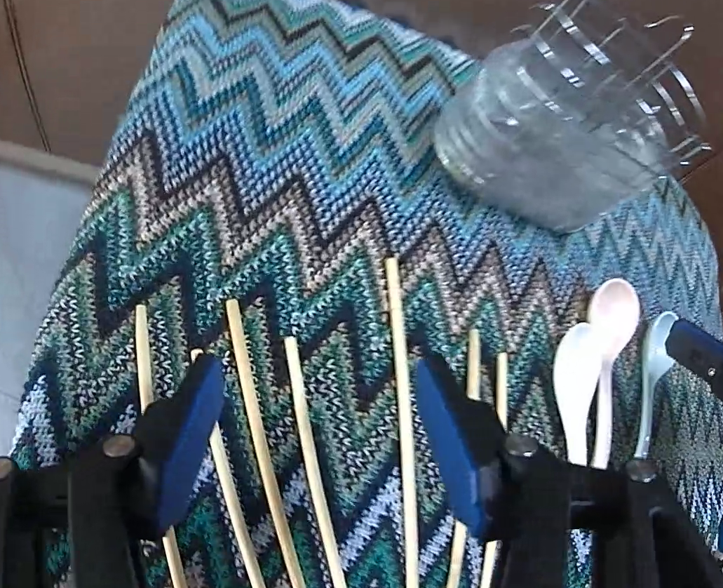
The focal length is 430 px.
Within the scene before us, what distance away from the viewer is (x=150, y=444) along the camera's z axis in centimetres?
7.5

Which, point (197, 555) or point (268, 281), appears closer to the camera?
point (197, 555)

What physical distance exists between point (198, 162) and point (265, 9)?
0.507 ft

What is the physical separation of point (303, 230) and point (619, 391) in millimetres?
254

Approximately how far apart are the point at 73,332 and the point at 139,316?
0.103 ft

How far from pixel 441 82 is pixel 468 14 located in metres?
0.077

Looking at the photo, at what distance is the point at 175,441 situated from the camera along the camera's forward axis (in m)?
0.078

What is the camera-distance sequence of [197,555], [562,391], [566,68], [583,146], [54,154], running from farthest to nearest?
[54,154] → [562,391] → [583,146] → [566,68] → [197,555]

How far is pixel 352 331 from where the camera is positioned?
0.211 metres

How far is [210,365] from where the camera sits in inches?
4.18

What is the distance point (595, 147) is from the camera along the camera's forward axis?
211mm

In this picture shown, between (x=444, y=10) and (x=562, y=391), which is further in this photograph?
(x=444, y=10)

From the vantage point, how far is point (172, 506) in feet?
0.233

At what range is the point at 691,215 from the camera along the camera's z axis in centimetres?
40.1

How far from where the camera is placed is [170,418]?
0.084 m

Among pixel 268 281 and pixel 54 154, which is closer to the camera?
pixel 268 281

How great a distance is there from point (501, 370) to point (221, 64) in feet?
0.795

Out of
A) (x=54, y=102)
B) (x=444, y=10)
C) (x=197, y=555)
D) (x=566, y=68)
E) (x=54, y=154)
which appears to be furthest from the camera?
(x=54, y=154)

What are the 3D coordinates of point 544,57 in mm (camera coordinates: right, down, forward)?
(95, -115, 178)

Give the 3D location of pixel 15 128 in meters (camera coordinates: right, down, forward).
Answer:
(-0.521, -0.239, 0.459)

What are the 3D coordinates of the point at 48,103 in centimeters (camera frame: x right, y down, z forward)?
(-41.2, -24.4, 41.6)

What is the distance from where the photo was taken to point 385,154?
9.98 inches

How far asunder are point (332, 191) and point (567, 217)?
0.167m
